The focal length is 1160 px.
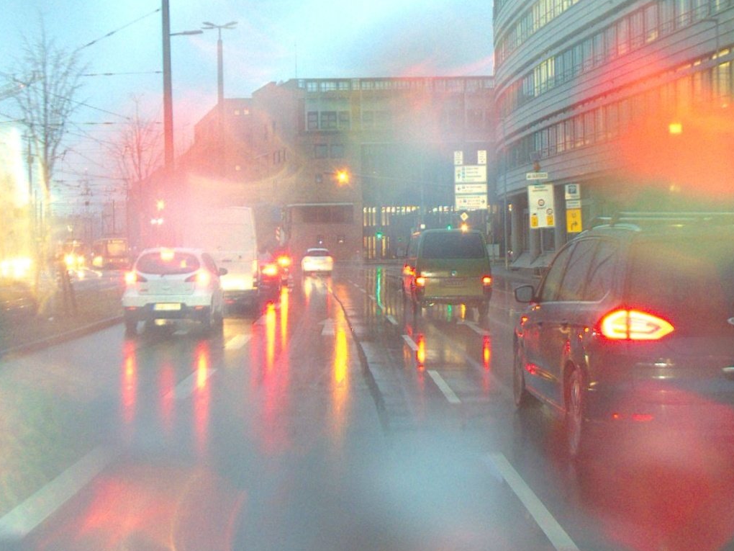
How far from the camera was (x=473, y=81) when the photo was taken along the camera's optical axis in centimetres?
7845

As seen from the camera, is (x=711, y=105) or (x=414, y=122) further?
(x=414, y=122)

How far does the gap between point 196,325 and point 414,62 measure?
5928 centimetres

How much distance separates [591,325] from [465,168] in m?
72.2

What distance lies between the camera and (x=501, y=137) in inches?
3101

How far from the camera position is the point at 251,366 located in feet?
95.7

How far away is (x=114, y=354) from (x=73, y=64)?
20.8 ft

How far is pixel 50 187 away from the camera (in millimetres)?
24196

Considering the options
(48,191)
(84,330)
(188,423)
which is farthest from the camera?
(48,191)

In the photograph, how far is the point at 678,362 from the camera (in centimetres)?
747

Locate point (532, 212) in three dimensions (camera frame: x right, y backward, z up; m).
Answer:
(7.81, -54.64, 2.84)

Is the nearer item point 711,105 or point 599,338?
point 599,338

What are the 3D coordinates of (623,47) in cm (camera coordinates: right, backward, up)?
(818, -3688, 692)

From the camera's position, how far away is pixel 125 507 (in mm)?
7135

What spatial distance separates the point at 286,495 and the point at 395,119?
238 ft

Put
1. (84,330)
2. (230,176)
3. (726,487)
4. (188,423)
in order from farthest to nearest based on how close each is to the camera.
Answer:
1. (230,176)
2. (188,423)
3. (84,330)
4. (726,487)

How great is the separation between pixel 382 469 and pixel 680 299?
2437mm

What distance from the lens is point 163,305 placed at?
2200 centimetres

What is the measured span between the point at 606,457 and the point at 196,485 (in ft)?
8.86

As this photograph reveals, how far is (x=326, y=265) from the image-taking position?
65.8 m

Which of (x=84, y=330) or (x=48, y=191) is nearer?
(x=84, y=330)

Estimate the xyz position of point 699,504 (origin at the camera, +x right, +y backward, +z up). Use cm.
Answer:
(211, -739, -138)

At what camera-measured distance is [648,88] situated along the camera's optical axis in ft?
150
